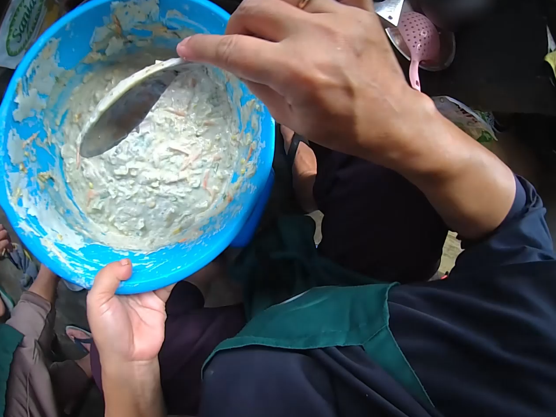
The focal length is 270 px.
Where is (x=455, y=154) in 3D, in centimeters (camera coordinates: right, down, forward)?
(11.9, -3.7, 15.0)

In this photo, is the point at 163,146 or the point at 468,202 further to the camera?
the point at 163,146

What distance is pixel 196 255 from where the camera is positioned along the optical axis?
9.21 inches

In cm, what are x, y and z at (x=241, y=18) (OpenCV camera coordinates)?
(-1.8, -9.7, 11.2)

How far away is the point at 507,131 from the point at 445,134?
114.1 centimetres

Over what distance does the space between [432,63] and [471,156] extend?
65.1cm

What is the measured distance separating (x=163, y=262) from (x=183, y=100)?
181 mm

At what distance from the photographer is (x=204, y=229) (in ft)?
0.88

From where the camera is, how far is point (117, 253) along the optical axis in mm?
252

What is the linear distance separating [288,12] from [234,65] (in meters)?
0.04

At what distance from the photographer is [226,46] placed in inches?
4.34

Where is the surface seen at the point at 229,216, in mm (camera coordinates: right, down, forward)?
(-45, 7, 251)

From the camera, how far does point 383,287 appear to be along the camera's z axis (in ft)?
0.74

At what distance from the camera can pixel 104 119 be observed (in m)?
0.16

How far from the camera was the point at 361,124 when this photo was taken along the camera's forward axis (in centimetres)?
12.6

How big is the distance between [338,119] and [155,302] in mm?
227

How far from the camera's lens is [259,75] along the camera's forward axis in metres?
0.11

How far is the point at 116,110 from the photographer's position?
0.16 m

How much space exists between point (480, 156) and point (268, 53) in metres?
0.17
